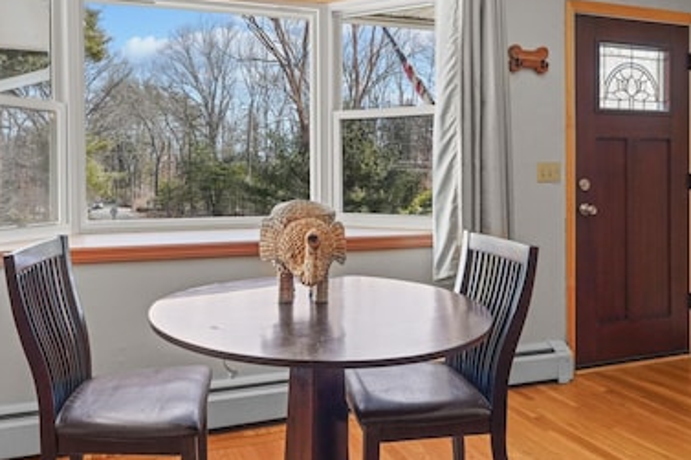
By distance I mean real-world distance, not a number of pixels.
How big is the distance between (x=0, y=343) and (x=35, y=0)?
4.93 feet

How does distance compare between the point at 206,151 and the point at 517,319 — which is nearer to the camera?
the point at 517,319

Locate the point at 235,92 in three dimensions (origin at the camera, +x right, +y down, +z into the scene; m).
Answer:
(-0.58, -0.73, 3.05)

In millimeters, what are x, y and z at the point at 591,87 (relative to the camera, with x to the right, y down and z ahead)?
(1341, -802, 3428)

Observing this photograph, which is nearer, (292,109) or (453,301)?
(453,301)

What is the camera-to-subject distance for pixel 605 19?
136 inches

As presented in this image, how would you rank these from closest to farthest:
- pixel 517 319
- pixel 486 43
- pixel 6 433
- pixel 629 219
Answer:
pixel 517 319, pixel 6 433, pixel 486 43, pixel 629 219

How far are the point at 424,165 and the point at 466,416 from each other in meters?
1.68

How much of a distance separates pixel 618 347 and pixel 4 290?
10.6ft

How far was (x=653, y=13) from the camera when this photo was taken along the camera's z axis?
3562mm

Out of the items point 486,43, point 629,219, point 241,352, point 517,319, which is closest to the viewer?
point 241,352

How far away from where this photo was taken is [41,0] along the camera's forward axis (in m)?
2.51

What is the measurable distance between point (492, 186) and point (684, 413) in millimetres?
1349

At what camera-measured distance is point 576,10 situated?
333 centimetres

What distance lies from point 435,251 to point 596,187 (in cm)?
114

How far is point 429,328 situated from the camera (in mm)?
1679

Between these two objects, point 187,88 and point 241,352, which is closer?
point 241,352

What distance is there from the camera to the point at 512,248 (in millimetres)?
2027

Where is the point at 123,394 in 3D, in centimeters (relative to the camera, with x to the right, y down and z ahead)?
(-67, 49, 178)

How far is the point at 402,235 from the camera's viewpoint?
299 centimetres

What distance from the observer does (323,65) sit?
10.5 feet

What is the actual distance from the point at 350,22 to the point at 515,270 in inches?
72.2

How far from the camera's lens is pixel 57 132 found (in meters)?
2.58
